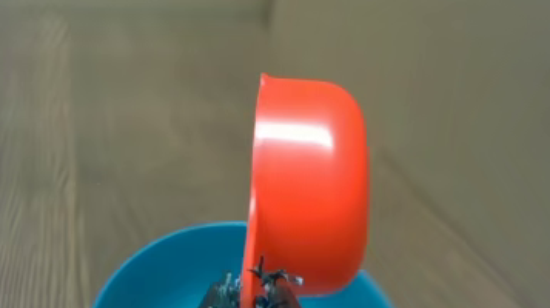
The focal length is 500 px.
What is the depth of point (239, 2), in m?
1.016
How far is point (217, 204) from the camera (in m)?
0.513
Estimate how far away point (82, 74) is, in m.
0.712
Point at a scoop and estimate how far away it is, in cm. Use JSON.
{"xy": [313, 184], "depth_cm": 12.1}
